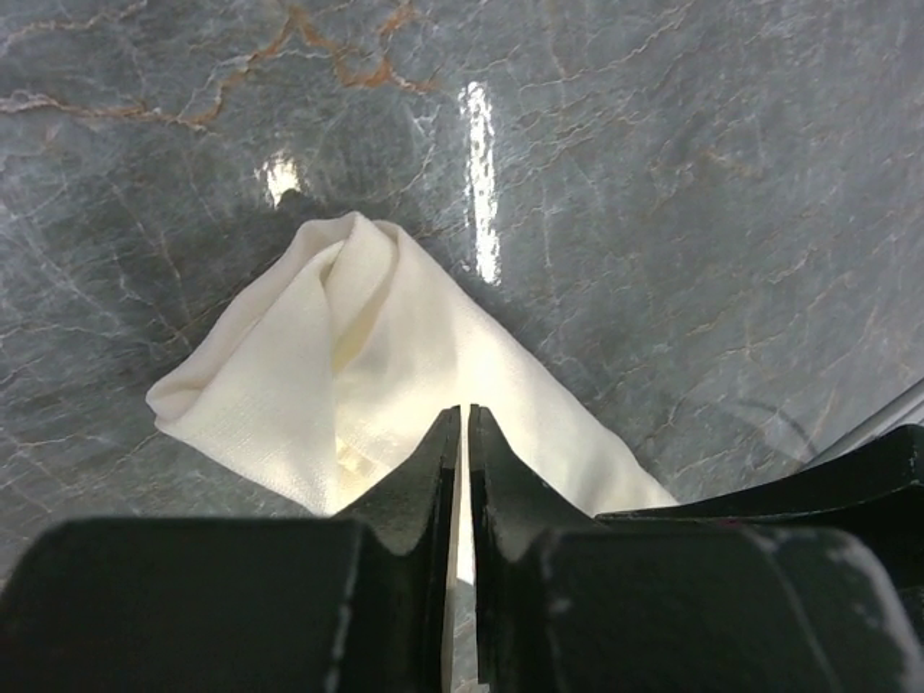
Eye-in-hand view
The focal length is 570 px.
### What distance separates the cloth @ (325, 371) from the camera, in m?
0.152 m

### Relative to the gripper, how far over to the left or right is the cloth, in m?
left by 0.037 m

